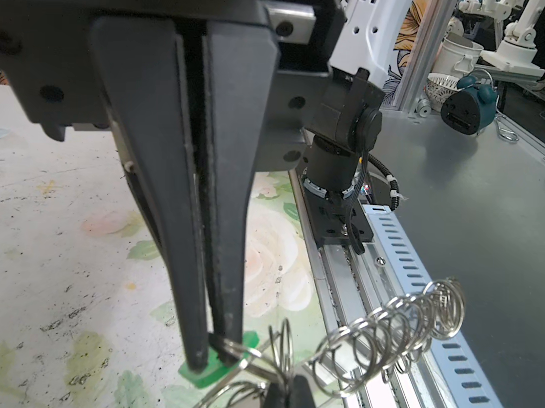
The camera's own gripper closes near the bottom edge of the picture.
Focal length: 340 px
Question: For this image, determine the depth of the green tag at (216, 369). A rough figure will do.
Answer: roughly 8 centimeters

Question: Report the green tag at (216, 369)'s offset above or below the gripper's aim line in the gripper's own frame. A rough figure will do.
Answer: 2 centimeters up

Question: Is the green tag at (216, 369) leftwards compared to the claw? Return a boolean.
Answer: true

